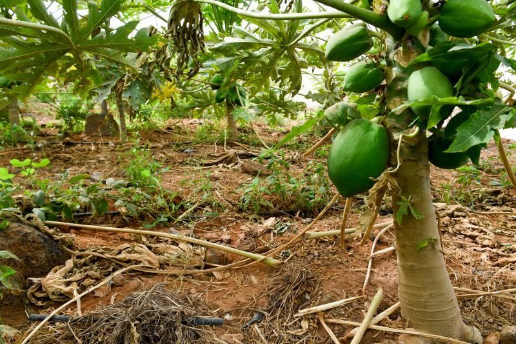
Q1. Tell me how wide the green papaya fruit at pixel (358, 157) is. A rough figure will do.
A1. The green papaya fruit at pixel (358, 157) has a width of 15 cm.

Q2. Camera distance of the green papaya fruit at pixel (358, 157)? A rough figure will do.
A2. The green papaya fruit at pixel (358, 157) has a depth from the camera of 129 cm.

